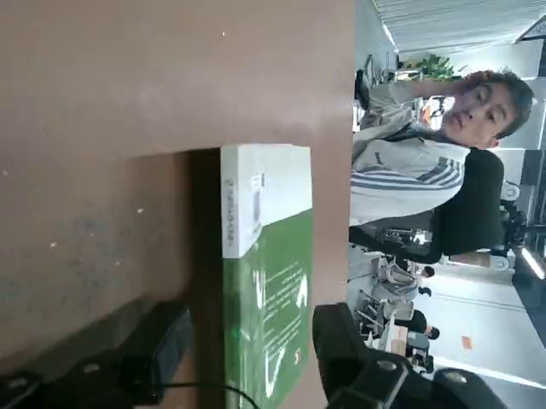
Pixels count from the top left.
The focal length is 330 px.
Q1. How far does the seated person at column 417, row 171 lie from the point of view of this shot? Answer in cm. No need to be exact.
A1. 107 centimeters

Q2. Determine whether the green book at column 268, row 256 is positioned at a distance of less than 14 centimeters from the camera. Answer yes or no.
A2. no

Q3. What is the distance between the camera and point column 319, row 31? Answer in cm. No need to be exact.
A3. 38 centimeters

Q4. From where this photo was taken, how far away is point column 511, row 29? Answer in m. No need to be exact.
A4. 4.64 meters

